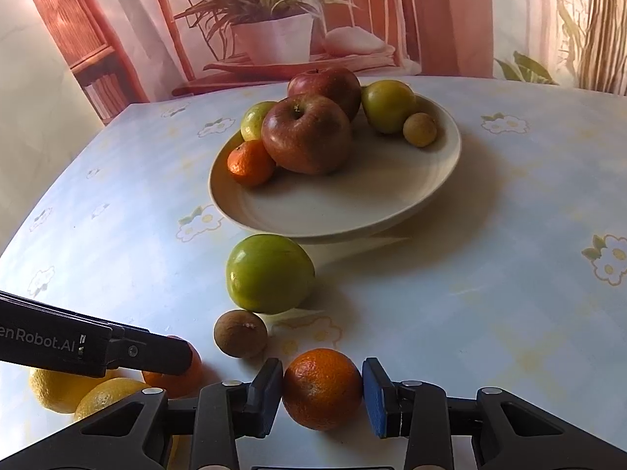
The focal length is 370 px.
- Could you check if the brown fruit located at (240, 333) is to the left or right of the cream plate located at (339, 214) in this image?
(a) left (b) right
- (a) left
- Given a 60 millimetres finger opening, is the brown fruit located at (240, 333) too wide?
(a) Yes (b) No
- (b) No
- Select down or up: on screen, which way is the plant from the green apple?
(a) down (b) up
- (b) up
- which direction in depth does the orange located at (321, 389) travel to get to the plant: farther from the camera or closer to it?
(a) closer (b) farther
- (b) farther
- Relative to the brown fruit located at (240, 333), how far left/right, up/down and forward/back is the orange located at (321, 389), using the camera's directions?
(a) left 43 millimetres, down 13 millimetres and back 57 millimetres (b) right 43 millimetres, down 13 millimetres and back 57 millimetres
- (b) right 43 millimetres, down 13 millimetres and back 57 millimetres
